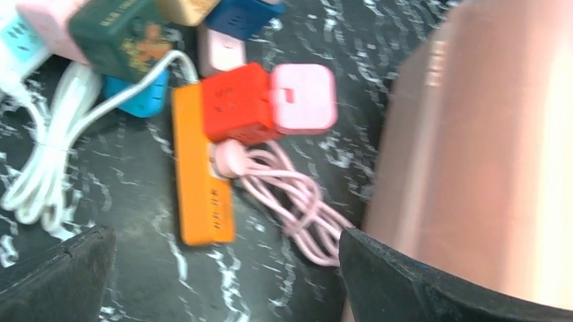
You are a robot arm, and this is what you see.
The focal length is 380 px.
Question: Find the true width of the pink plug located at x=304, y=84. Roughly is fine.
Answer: 6 cm

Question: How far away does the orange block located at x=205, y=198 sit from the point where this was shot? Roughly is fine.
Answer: 35 cm

